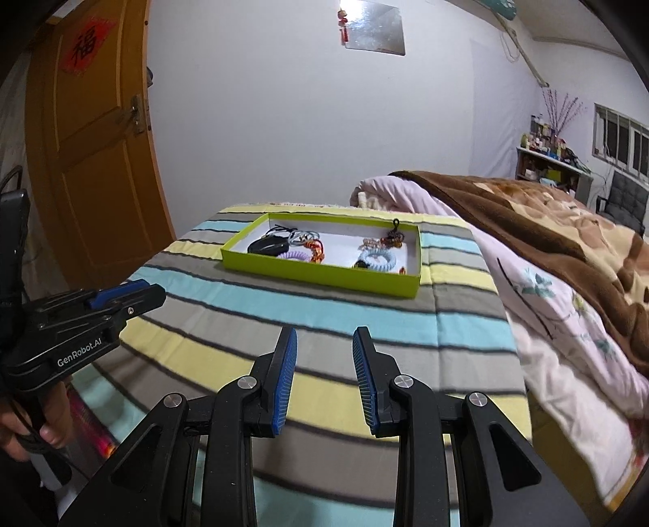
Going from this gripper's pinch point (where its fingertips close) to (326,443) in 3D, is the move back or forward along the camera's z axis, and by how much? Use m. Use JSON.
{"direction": "forward", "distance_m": 0.027}

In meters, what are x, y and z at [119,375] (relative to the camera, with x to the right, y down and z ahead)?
(-0.227, 0.115, 0.192)

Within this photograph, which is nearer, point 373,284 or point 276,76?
point 373,284

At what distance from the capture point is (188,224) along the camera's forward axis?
1333 millimetres

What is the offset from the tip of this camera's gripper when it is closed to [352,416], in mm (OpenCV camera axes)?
(23, 79, 46)

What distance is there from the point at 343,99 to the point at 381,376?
1.467 m

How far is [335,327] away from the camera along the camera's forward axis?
0.848 feet

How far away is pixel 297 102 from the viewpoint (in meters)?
1.112

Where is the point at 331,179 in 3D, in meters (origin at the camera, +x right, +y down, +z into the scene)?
(0.054, -0.548, 1.405)

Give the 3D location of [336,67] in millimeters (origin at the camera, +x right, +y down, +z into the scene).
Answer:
(80, -1131, 1035)

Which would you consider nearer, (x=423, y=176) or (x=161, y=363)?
(x=161, y=363)

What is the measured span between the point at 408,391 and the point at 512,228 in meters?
0.683

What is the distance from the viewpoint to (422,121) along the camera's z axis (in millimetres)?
1303

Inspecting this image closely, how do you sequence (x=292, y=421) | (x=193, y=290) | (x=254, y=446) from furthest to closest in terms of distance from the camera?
(x=193, y=290) → (x=292, y=421) → (x=254, y=446)

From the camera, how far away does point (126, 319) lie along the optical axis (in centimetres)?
13.1

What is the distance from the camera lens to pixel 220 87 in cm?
95.7

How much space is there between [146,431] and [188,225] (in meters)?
1.527

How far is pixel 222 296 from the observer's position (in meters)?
0.308

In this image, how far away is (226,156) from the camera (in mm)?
1185

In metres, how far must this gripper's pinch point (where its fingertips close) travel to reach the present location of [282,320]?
0.149

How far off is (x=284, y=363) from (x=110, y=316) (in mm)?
113

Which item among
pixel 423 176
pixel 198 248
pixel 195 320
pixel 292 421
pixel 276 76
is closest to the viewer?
pixel 292 421

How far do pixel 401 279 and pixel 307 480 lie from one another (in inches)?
8.85

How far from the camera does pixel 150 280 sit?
0.345m

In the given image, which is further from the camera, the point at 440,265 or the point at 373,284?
the point at 440,265

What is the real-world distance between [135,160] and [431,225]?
1152mm

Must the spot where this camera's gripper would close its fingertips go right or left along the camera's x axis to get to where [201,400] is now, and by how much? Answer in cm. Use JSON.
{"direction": "left", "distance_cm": 4.3}
